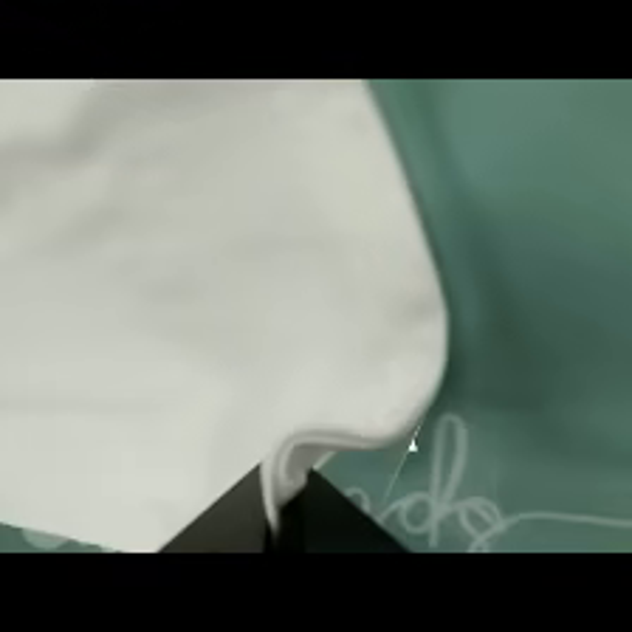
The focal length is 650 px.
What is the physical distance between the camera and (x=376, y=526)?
0.145m

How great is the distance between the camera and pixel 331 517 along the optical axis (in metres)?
0.148
